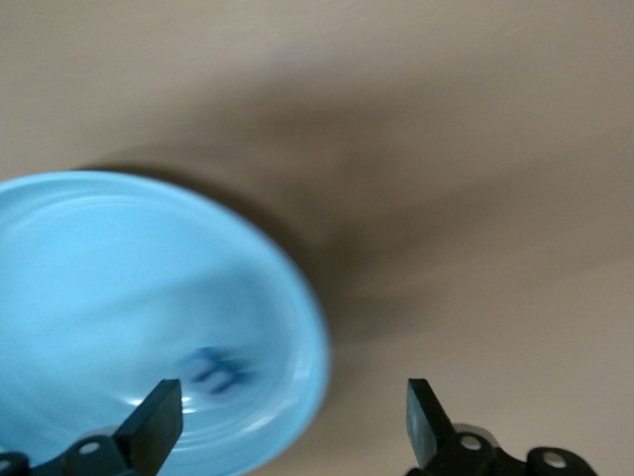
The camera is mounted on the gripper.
Q1. Should you shift left or right to be lined up with the blue plate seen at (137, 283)?
A1. To line up with the blue plate, the gripper must shift left.

Q2. if the hand moves 2.1 inches straight ahead, does it still fall short of the blue plate
Return a boolean.
A2. false

